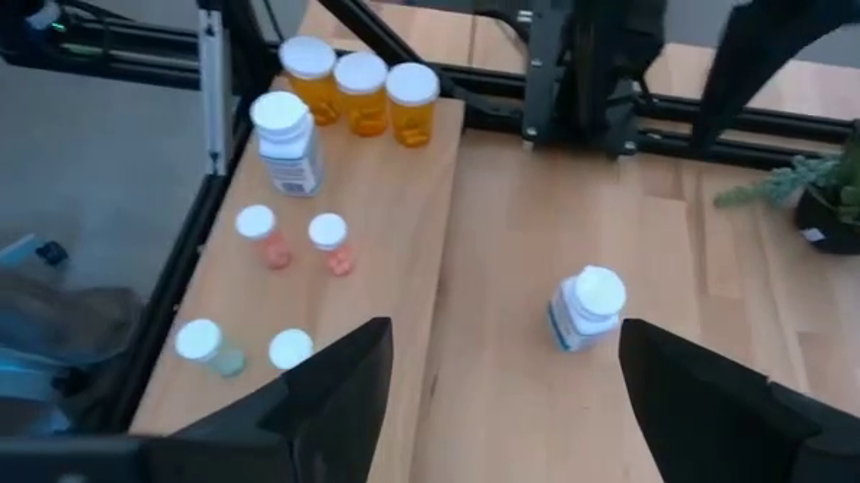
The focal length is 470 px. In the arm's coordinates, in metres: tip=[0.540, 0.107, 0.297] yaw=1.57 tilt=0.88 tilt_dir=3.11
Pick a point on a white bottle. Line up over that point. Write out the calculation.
White bottle: pixel (588, 302)
Spot straight below the gripper: (458, 463)
Offset right in the image ≈ 0.093 m
Offset up in the image ≈ 0.103 m
Image right, in the arm's axes = (cos(yaw), sin(yaw)) = (cos(1.57), sin(1.57)) = (0.001, 1.000)
Image up, in the arm's axes = (-sin(yaw), cos(yaw)) = (-1.000, 0.001)
Move = offset right * image right + offset up * image up = 0.093 * (0.001, 1.000) + 0.103 * (-1.000, 0.001) = (-0.103, 0.093) m
New position = tip + move = (0.540, 0.107) + (-0.103, 0.093) = (0.437, 0.200) m
Distance to move = sqrt((-0.103)^2 + 0.093^2) = 0.139 m
Lined up to begin with (within 0.02 m)? 0.139 >= 0.02, so no
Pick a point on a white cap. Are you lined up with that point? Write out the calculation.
White cap: pixel (361, 71)
Spot straight below the gripper: (458, 463)
Offset right in the image ≈ -0.091 m
Offset up in the image ≈ 0.299 m
Image right, in the arm's axes = (cos(yaw), sin(yaw)) = (cos(1.57), sin(1.57)) = (0.001, 1.000)
Image up, in the arm's axes = (-sin(yaw), cos(yaw)) = (-1.000, 0.001)
Move = offset right * image right + offset up * image up = -0.091 * (0.001, 1.000) + 0.299 * (-1.000, 0.001) = (-0.299, -0.091) m
New position = tip + move = (0.540, 0.107) + (-0.299, -0.091) = (0.241, 0.016) m
Distance to move = sqrt((-0.299)^2 + (-0.091)^2) = 0.313 m
Lined up (within 0.02 m)? 0.313 >= 0.02, so no
